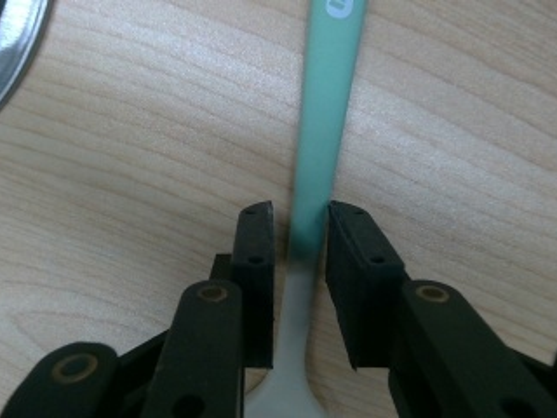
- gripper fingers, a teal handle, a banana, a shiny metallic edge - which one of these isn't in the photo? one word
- banana
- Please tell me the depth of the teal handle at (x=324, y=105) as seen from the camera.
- About 10.0 centimetres.
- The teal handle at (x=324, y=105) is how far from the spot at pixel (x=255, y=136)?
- Looks like 2.2 centimetres.
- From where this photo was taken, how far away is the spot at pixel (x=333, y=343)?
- About 11.2 centimetres from the camera.
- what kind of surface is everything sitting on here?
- it's a light surface with a wood grain look.
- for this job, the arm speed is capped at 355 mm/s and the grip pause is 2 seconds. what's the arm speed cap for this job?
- the arm speed is capped at 355 mm/s.
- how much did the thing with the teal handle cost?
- i can't tell its price from a photo.
